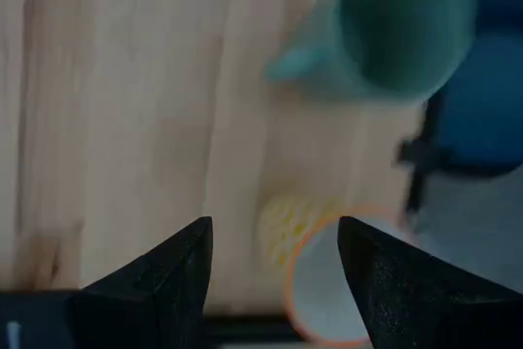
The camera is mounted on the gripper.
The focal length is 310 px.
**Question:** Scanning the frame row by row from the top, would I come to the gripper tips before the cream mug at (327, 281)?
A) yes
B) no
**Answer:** A) yes

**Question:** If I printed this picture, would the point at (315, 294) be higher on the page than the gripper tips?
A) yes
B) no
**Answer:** B) no

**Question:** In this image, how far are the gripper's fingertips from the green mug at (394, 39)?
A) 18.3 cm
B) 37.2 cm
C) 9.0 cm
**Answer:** A) 18.3 cm

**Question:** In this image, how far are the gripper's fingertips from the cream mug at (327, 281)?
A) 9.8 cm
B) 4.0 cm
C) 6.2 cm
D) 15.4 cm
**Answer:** A) 9.8 cm

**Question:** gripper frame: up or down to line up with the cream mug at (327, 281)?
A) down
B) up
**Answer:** A) down

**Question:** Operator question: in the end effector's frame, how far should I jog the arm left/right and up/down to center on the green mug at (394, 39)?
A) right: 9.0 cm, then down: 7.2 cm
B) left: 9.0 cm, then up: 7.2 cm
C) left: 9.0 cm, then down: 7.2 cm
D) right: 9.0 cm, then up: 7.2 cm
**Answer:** D) right: 9.0 cm, then up: 7.2 cm

